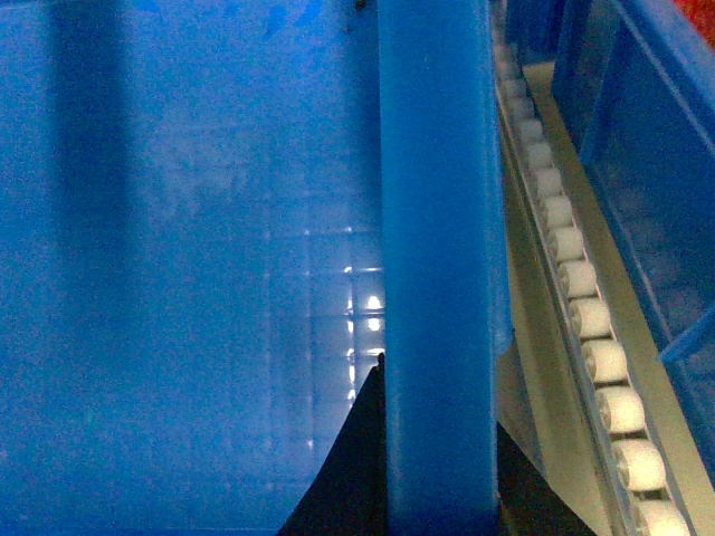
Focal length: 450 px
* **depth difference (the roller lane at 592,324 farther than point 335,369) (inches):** 4.6
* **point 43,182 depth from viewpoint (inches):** 10.2
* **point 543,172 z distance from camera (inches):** 16.6
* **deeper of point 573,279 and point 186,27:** point 573,279
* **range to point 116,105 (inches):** 10.2
